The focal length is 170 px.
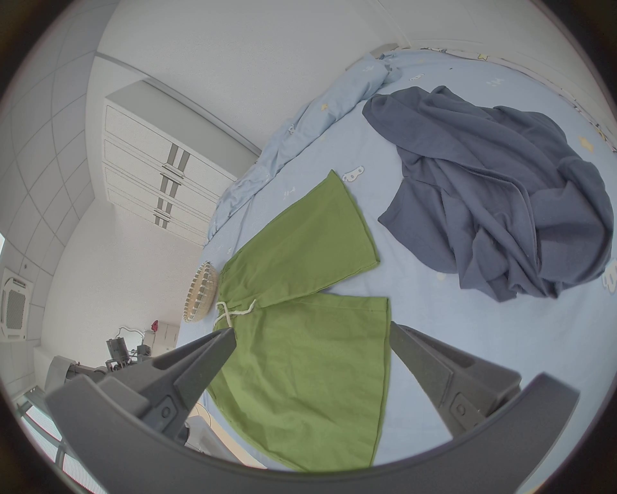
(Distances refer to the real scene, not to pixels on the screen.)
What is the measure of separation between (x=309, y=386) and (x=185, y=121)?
189.8cm

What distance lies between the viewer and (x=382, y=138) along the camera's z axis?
0.301 metres

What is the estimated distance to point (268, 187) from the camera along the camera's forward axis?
668 mm

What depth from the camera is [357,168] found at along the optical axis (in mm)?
320

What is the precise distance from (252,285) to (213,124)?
178.7 centimetres

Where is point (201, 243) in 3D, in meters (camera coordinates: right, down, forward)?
(-1.581, -0.054, 2.231)

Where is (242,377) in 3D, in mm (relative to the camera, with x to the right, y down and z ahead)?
(-135, 268, 276)

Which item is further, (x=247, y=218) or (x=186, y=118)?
(x=186, y=118)

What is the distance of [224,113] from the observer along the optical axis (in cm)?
122.4

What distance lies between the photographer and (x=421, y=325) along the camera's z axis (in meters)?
0.143

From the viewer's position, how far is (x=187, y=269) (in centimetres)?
235.1

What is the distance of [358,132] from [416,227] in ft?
1.113

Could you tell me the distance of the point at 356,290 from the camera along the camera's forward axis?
21.5 centimetres

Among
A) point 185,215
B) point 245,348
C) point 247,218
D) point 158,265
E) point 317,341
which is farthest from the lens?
point 158,265

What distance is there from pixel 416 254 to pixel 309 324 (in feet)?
0.582

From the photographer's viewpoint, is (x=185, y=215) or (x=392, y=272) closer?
(x=392, y=272)

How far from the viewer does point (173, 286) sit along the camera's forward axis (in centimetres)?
234.5

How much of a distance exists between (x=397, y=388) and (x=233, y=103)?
195.2 cm

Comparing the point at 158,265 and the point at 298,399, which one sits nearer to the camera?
the point at 298,399

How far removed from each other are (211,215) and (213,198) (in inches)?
11.30

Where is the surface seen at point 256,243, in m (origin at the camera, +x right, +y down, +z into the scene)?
(-0.145, -0.011, 0.459)

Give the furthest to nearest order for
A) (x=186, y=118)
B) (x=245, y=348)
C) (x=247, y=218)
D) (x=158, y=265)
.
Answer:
(x=158, y=265) → (x=186, y=118) → (x=247, y=218) → (x=245, y=348)

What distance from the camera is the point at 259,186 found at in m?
0.741
